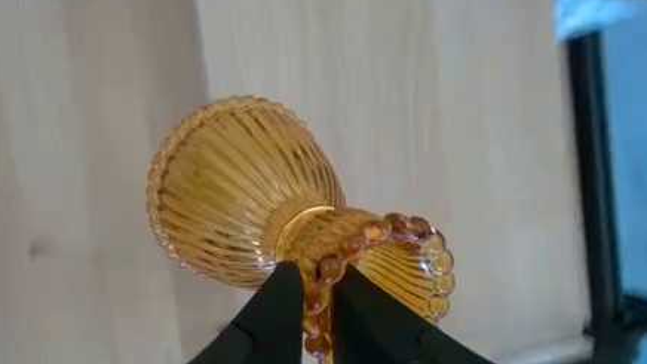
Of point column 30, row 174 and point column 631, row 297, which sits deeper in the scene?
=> point column 631, row 297
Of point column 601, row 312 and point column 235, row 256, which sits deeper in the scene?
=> point column 601, row 312
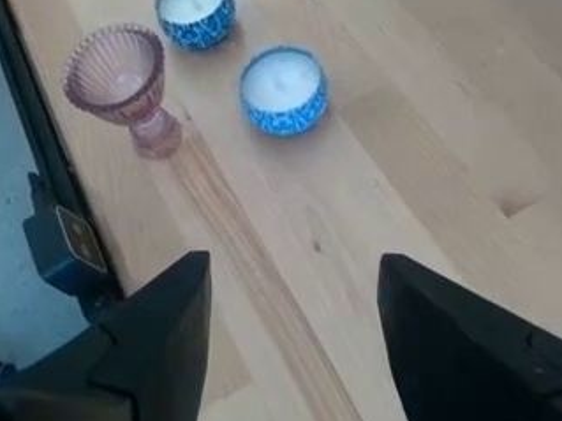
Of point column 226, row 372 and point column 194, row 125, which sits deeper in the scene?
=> point column 194, row 125
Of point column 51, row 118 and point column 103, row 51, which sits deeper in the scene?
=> point column 51, row 118
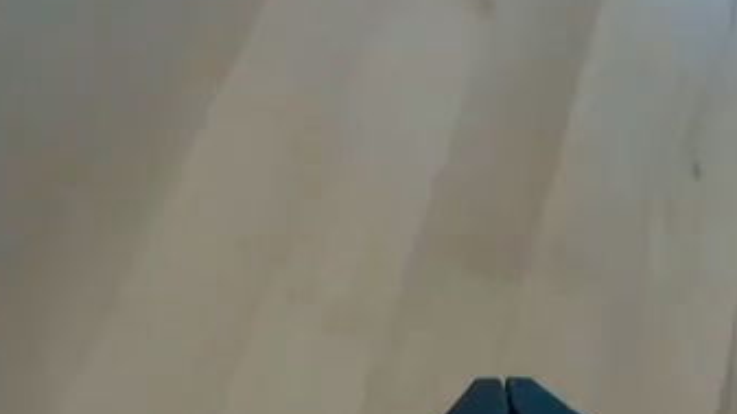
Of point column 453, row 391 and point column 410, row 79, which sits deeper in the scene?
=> point column 410, row 79
